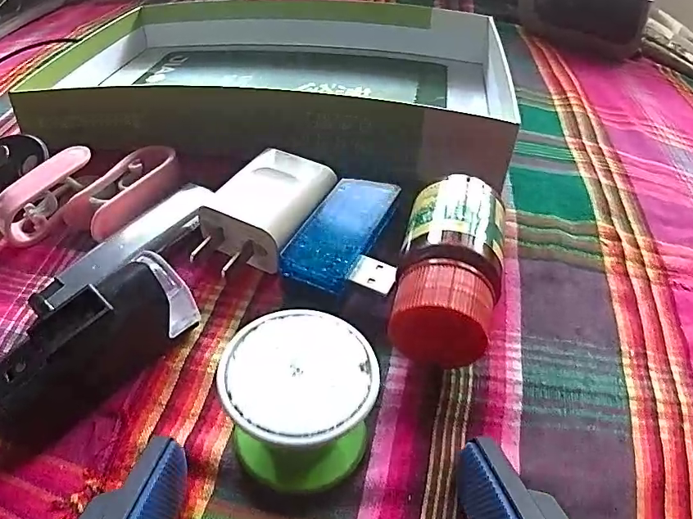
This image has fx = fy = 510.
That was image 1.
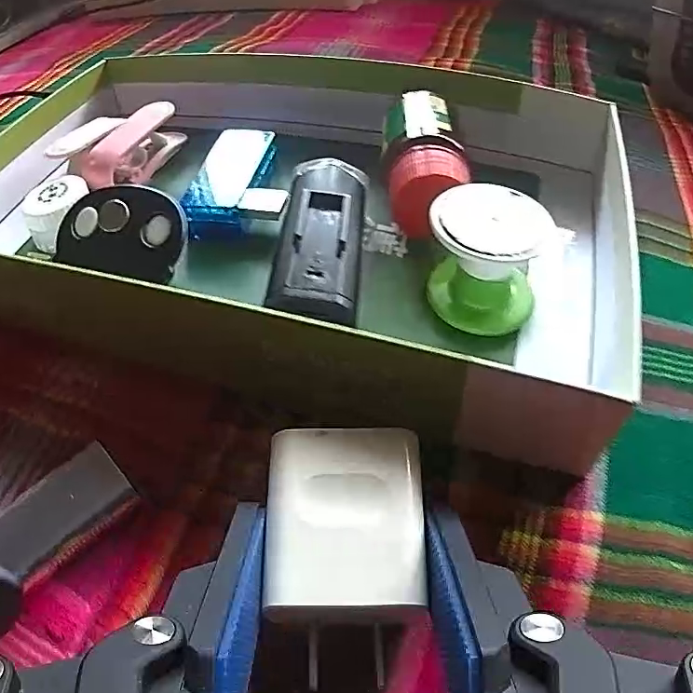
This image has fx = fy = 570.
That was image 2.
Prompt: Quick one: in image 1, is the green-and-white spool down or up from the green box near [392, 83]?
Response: down

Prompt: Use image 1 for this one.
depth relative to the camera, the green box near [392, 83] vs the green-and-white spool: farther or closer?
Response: farther

